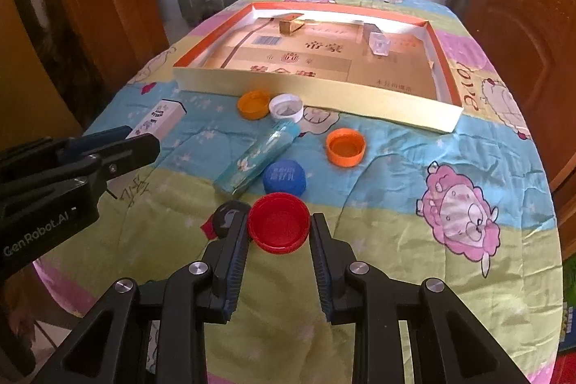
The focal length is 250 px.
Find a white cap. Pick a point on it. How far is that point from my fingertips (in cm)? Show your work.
Where the fingertips would meet: at (283, 224), depth ≈ 12.9 cm
White cap: at (285, 109), depth ≈ 22.4 cm
Ahead = object depth − fingertip depth = 22.4 − 12.9 = 9.5 cm
Right of the fingertips ≈ 0.3 cm
Down from the fingertips ≈ -7.8 cm
Total distance = √(ahead² + right² + down²) = √(9.5² + 0.3² + (-7.8)²) = 12.3 cm
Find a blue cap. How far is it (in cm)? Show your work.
Location: (284, 177)
Edges: (261, 174), (306, 179)
Size in the image = √((306 − 261)² + (179 − 174)²) = 45 px
Actual size ≈ 3.1 cm
Distance = focal length × actual size / size in the image = 250 × 3.1 / 45 = 17.2 cm
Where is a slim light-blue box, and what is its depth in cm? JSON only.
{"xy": [259, 158], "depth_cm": 18.7}
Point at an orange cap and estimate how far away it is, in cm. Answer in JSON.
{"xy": [253, 104], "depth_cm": 23.4}
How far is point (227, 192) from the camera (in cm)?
17.2
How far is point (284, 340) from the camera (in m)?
0.11
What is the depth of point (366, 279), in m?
0.07
